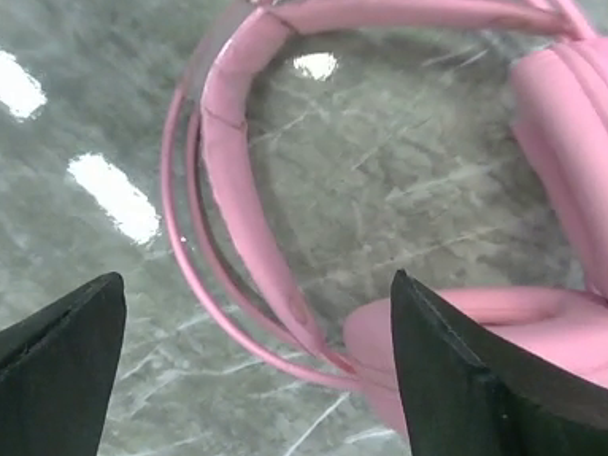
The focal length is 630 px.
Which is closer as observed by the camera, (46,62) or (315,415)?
(46,62)

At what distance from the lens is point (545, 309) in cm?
23.1

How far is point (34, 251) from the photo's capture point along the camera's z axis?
0.962ft

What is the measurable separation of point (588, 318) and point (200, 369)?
0.568ft

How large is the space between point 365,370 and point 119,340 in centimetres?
11.9

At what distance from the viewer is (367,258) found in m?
0.297

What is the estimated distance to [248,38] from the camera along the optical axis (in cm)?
24.2

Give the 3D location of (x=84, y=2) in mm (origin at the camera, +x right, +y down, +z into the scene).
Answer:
(-101, -104, 280)

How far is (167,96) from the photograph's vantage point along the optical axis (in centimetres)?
28.6

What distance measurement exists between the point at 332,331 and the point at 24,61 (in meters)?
0.193

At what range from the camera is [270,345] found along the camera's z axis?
301mm

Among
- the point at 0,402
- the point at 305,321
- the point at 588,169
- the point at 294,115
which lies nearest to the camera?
the point at 0,402

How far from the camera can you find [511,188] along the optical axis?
29.5 cm

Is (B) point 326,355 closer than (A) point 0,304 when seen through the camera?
Yes

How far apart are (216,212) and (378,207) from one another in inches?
2.99

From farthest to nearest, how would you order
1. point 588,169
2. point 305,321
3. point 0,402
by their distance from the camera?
point 305,321 > point 588,169 > point 0,402

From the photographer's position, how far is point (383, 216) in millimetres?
295

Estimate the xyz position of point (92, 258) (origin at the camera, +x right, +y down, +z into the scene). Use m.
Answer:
(-0.101, 0.014, 0.294)

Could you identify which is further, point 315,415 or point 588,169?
point 315,415

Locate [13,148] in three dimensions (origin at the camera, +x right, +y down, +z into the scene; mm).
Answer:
(-137, -38, 287)

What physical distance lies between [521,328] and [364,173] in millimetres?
106

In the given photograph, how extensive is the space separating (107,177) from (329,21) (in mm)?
126

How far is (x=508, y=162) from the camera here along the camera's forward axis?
29.4 cm
